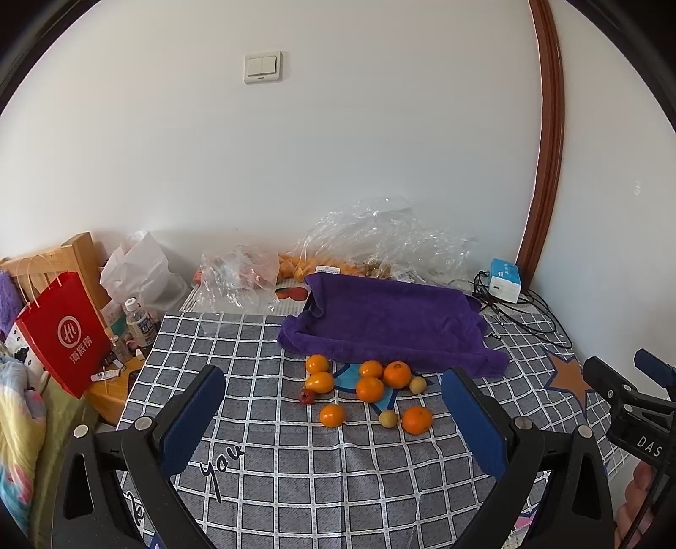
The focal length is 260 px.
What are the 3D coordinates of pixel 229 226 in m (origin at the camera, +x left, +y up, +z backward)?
(0.278, 0.174, -0.632)

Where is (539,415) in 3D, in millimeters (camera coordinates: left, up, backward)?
(-331, -199, -286)

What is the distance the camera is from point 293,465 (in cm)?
25.7

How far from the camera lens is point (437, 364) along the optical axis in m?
0.386

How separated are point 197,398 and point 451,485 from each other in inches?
12.42

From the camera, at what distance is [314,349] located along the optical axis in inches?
16.15

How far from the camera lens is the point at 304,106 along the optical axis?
1.579ft

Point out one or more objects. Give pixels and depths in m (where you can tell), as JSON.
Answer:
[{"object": "red paper bag", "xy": [63, 333]}, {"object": "blue-white box", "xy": [505, 278], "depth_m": 0.562}, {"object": "checked tablecloth", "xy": [296, 464], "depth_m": 0.258}, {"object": "bottle", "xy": [139, 323], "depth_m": 0.456}, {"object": "small dark red fruit", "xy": [306, 395], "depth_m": 0.334}]

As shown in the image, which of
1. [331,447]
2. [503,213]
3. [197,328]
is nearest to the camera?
[331,447]

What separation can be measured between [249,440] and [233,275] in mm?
338

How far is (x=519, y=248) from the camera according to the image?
2.241 feet

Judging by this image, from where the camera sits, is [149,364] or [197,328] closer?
[149,364]

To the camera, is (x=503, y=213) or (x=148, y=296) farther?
(x=503, y=213)

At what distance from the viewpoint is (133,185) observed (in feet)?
1.762

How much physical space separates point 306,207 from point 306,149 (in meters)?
0.148

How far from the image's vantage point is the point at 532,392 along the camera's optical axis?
323 millimetres

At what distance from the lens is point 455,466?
0.250 metres

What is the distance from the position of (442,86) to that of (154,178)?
2.595 ft
